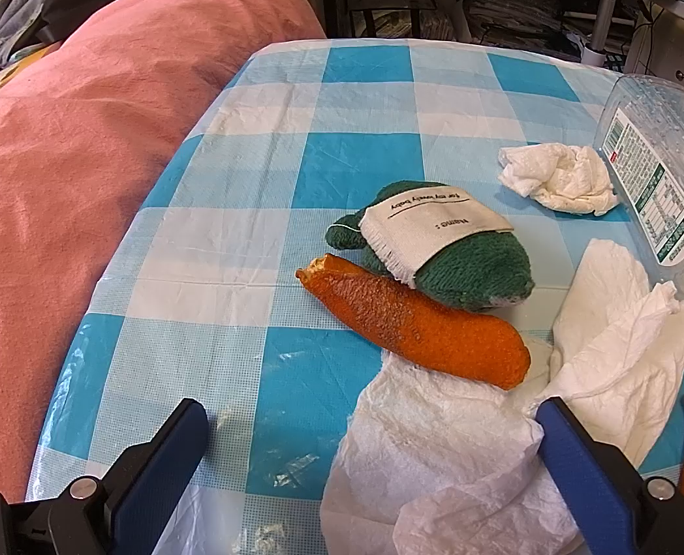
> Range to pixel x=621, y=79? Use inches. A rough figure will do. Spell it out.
Six inches
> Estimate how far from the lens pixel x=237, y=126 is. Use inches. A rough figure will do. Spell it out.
Eight inches
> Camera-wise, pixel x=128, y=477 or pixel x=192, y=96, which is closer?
Pixel x=128, y=477
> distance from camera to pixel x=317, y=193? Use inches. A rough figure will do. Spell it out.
Seven inches
